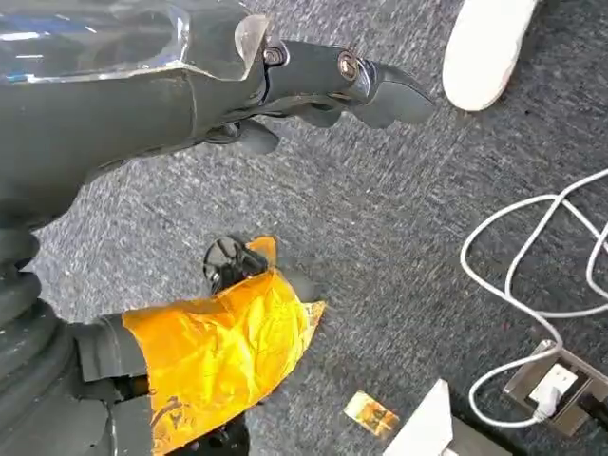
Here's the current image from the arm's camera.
- the spot at 347,371 depth from viewpoint: 71.2 centimetres
- distance between the spot at 347,371 and the spot at 451,329: 19.8 centimetres
- the spot at 297,253 distance to camera: 71.5 centimetres
- estimated depth of the spot at 443,436: 54.4 centimetres
- distance from camera to the spot at 451,329: 64.3 centimetres
- camera range to the spot at 416,329: 66.2 centimetres
- depth at the spot at 399,40: 61.3 centimetres
